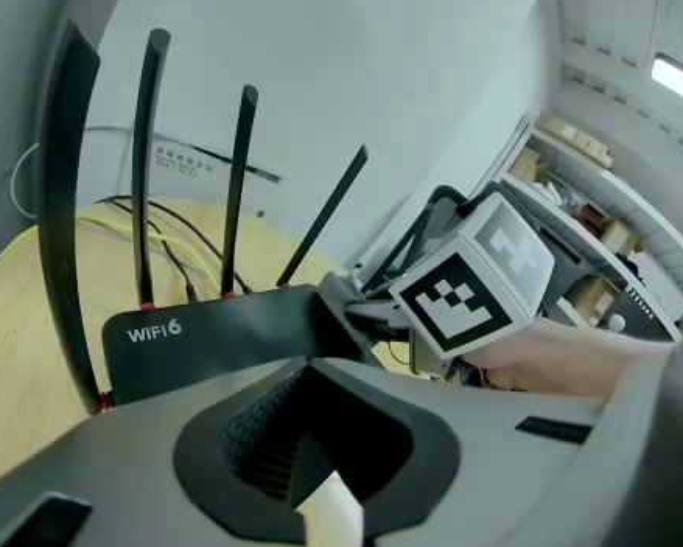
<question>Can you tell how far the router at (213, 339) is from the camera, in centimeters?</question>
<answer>I'd estimate 17.6 cm.</answer>
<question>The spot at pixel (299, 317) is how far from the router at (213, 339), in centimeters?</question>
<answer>About 10.3 cm.</answer>
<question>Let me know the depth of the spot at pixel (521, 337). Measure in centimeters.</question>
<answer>The spot at pixel (521, 337) sits about 14.3 cm away.</answer>
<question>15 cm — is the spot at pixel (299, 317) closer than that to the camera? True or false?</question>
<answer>False</answer>
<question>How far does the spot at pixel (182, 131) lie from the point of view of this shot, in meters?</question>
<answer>Around 0.302 m.</answer>
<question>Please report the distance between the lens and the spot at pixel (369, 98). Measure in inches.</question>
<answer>Close to 17.9 in.</answer>
